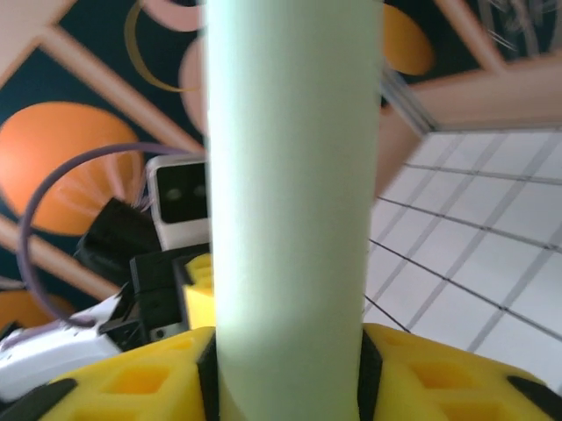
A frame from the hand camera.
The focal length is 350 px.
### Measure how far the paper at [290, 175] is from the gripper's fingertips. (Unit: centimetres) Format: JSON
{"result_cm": 5.0}

